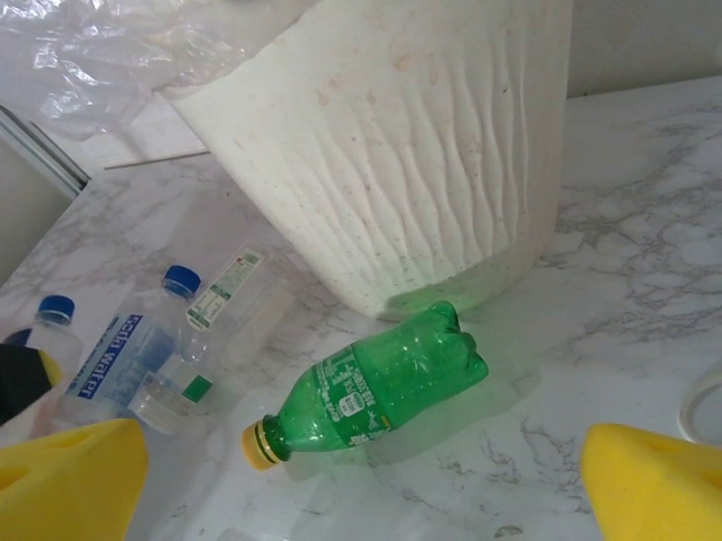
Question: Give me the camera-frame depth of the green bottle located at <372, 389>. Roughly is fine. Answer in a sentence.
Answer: From the lens, the green bottle located at <372, 389> is about 26 cm away.

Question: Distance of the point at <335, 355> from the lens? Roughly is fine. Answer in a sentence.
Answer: Relative to the camera, the point at <335, 355> sits at a depth of 28 cm.

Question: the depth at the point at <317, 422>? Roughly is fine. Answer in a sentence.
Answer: The distance between the lens and the point at <317, 422> is 26 cm.

